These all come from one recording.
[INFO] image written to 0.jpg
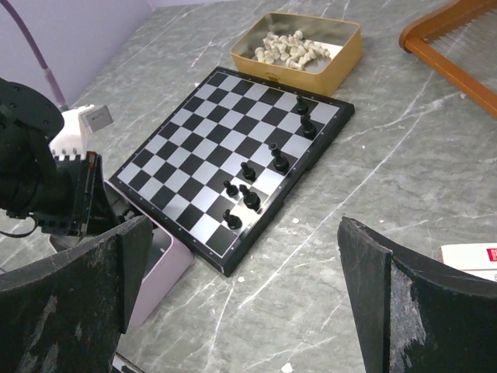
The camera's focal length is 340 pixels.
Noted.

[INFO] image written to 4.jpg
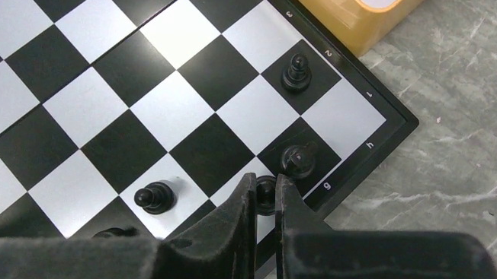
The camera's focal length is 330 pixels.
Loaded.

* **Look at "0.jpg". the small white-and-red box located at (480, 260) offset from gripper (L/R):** Right: 19.8 cm
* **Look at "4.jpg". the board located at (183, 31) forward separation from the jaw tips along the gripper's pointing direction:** 8.1 cm
